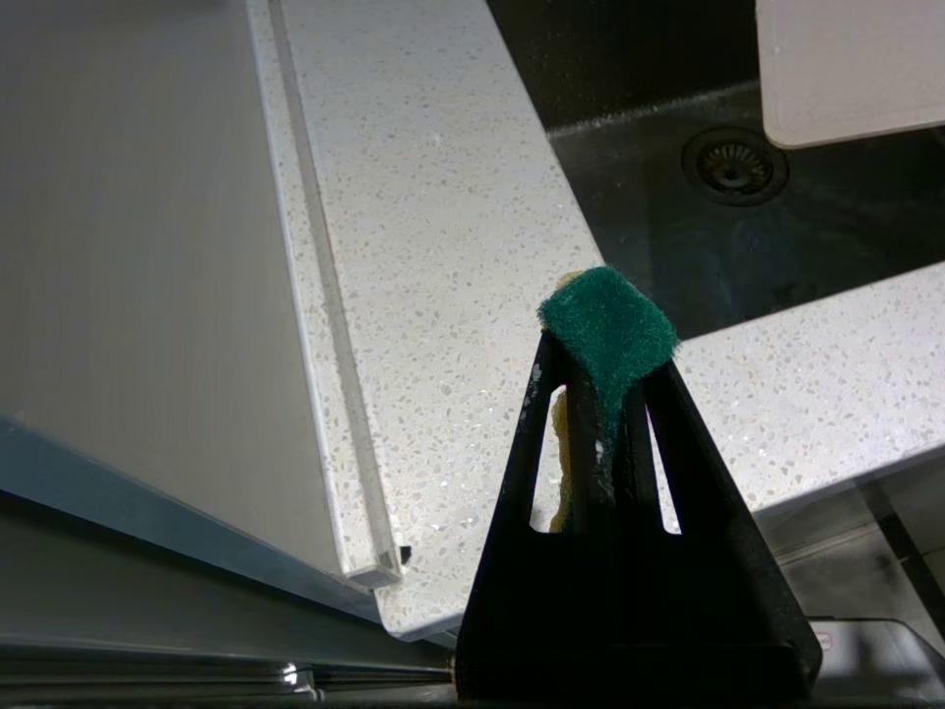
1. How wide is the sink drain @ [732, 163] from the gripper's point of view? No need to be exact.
roughly 12 cm
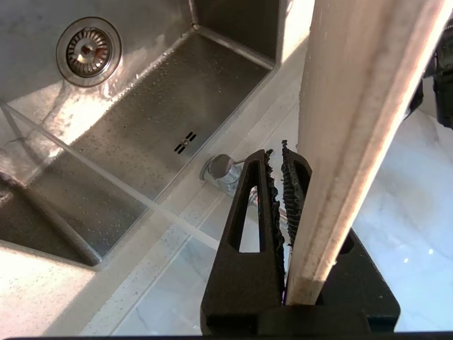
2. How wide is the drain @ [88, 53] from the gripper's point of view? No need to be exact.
roughly 11 cm
